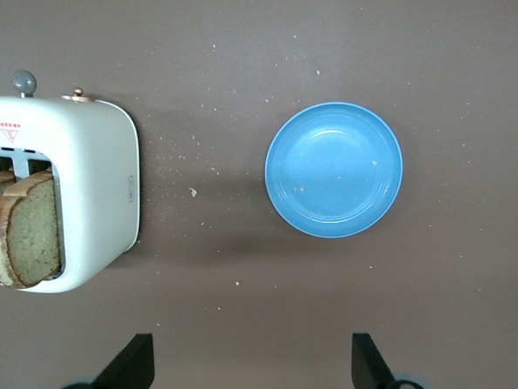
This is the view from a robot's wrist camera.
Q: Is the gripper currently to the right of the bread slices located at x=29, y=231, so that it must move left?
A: Yes.
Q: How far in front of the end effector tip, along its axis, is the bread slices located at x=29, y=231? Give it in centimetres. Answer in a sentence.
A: The forward offset of the bread slices located at x=29, y=231 from the gripper's fingertips along the tool axis is 16.8 centimetres.
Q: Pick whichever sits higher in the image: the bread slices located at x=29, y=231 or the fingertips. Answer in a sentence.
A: In the image, the bread slices located at x=29, y=231 appears higher than the fingertips.
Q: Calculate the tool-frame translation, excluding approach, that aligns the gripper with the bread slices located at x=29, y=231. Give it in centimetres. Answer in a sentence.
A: To line the gripper up with the bread slices located at x=29, y=231 in its own frame, it should move 23.3 centimetres left and 2.9 centimetres up.
